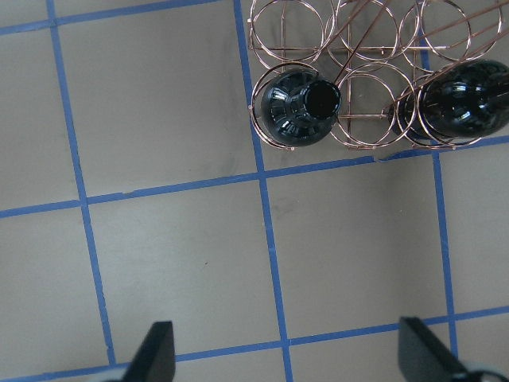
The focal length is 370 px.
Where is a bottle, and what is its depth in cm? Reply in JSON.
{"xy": [301, 103], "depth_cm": 27.7}
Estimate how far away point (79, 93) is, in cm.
49.3
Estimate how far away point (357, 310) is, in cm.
52.2
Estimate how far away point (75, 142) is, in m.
0.499
